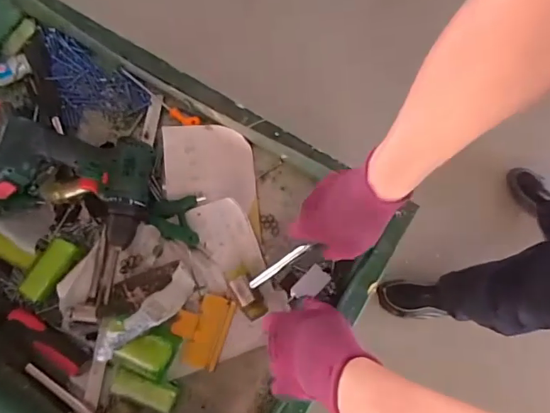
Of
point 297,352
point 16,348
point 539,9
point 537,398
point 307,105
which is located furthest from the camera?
point 307,105

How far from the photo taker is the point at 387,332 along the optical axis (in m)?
1.345

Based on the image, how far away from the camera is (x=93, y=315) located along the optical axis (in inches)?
24.59

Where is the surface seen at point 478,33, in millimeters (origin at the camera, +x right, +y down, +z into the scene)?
(139, -118, 302)

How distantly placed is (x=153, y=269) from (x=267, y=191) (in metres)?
0.197

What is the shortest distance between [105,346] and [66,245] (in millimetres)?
154

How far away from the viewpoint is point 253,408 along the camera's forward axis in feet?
1.992

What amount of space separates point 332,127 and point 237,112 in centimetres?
82.6

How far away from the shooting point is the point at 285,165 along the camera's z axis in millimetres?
678

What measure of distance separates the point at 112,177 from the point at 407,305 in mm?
873

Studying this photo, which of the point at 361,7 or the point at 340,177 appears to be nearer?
the point at 340,177

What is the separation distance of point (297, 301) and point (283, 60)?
94.7 cm

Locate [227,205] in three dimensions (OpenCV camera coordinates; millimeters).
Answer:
(-68, -1, 655)

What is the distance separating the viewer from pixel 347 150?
1.455m

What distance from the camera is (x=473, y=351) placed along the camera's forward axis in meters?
1.251

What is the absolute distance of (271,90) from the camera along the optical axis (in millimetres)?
1392

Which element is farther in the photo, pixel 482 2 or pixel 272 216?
pixel 272 216

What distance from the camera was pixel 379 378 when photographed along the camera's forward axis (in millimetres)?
370

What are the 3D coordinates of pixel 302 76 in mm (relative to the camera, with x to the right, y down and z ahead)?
(85, -395, 1367)

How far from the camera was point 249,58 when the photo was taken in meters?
1.333

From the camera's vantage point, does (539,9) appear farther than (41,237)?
No

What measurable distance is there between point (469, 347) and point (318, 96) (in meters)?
0.867

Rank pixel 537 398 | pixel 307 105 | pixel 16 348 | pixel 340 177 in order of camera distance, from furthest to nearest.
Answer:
pixel 307 105 → pixel 537 398 → pixel 16 348 → pixel 340 177
